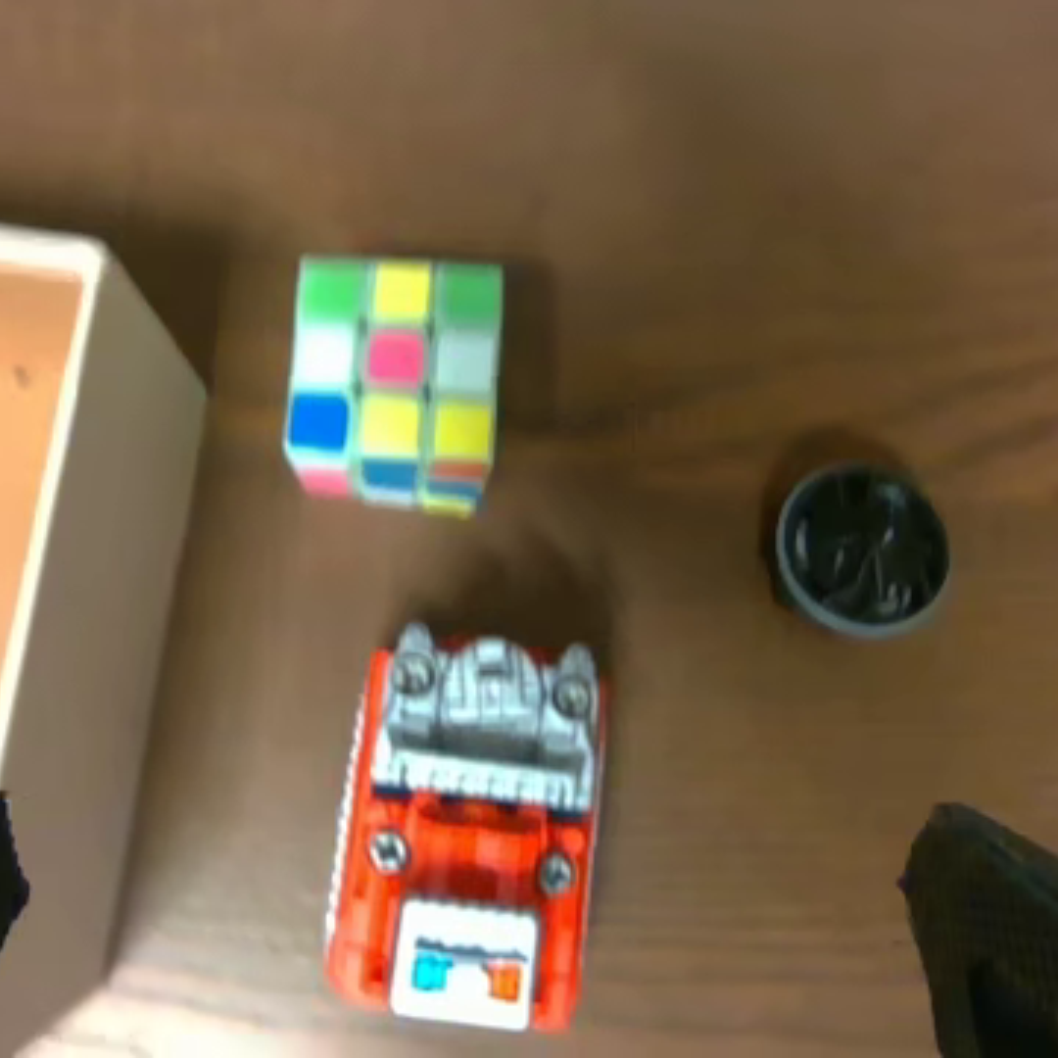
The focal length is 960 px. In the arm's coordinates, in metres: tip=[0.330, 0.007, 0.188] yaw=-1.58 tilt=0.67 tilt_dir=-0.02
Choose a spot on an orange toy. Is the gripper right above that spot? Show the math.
Orange toy: at (474, 768)
Spot straight below the gripper: (444, 806)
Offset right in the picture ≈ 0.007 m
Offset up in the picture ≈ 0.008 m
Picture right, in the arm's axes = (cos(yaw), sin(yaw)) = (cos(-1.58), sin(-1.58)) = (-0.009, -1.000)
Picture up, in the arm's axes = (-sin(yaw), cos(yaw)) = (1.000, -0.009)
Move = offset right · picture right + offset up · picture up = 0.007 · (-0.009, -1.000) + 0.008 · (1.000, -0.009) = (0.008, -0.007) m
New position = tip + move = (0.330, 0.007) + (0.008, -0.007) = (0.338, 0.000) m
Distance to move = √(0.008² + (-0.007)²) = 0.011 m
Lined up (within 0.02 m)? 0.011 < 0.02, so yes
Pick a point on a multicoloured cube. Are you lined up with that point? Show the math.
Multicoloured cube: at (389, 439)
Spot straight below the gripper: (444, 806)
Offset right in the picture ≈ -0.016 m
Offset up in the picture ≈ 0.092 m
Picture right, in the arm's axes = (cos(yaw), sin(yaw)) = (cos(-1.58), sin(-1.58)) = (-0.009, -1.000)
Picture up, in the arm's axes = (-sin(yaw), cos(yaw)) = (1.000, -0.009)
Move = offset right · picture right + offset up · picture up = -0.016 · (-0.009, -1.000) + 0.092 · (1.000, -0.009) = (0.092, 0.015) m
New position = tip + move = (0.330, 0.007) + (0.092, 0.015) = (0.422, 0.022) m
Distance to move = √(0.092² + 0.015²) = 0.093 m
Lined up (within 0.02 m)? 0.093 ≥ 0.02, so no
